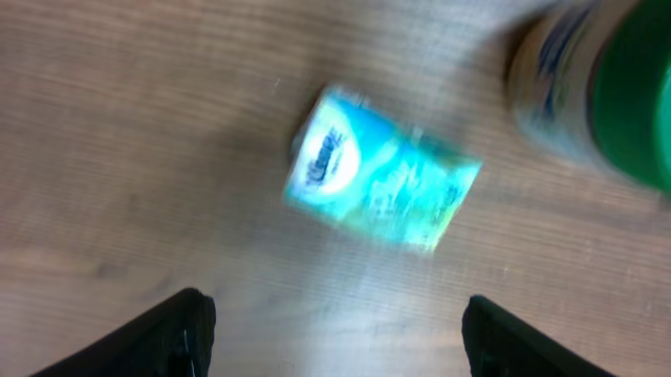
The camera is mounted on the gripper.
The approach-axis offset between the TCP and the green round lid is 1.6 cm.
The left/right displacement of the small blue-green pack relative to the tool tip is 1.9 cm right.
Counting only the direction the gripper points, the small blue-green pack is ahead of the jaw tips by 6.1 cm.
